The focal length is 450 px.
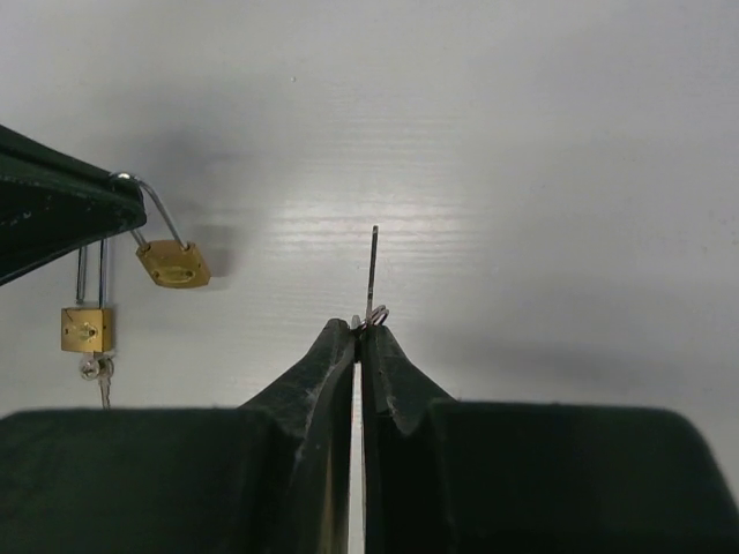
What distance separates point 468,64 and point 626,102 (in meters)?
0.08

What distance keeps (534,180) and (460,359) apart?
3.83 inches

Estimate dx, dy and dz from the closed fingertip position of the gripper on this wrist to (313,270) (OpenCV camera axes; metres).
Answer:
(-0.027, -0.020, 0.101)

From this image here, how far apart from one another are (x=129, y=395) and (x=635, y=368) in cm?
28.2

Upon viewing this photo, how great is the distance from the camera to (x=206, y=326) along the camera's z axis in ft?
0.87

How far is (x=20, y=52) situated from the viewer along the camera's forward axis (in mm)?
295

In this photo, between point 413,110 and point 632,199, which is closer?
point 632,199

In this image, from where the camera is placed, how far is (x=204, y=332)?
26.4cm

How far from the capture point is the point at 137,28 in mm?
276

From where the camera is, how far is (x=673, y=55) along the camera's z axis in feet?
0.69

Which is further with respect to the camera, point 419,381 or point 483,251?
point 483,251

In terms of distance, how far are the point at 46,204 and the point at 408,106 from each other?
0.17 metres

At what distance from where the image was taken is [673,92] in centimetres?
21.2

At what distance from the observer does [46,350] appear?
289 millimetres

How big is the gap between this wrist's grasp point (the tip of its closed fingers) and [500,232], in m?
0.11

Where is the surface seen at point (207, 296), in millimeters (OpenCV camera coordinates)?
(-93, 13, 264)

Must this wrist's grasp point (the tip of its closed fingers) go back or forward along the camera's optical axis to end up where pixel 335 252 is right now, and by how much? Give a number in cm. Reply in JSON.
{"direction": "forward", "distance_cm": 9.8}

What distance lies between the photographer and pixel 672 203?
0.21m

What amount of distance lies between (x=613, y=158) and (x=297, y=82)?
170 millimetres

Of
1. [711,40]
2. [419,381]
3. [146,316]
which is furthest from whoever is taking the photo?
[146,316]

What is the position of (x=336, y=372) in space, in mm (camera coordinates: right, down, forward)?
(-6, 21, 95)

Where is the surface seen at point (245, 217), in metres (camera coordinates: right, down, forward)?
(-0.069, -0.032, 0.259)

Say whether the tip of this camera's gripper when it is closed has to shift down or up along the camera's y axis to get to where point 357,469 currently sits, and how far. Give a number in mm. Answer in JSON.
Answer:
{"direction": "down", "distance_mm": 87}

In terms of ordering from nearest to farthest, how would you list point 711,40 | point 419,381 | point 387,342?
point 419,381 → point 387,342 → point 711,40

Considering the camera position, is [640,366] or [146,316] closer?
[640,366]

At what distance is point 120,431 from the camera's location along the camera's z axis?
32 millimetres

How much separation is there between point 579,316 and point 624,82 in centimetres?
11.5
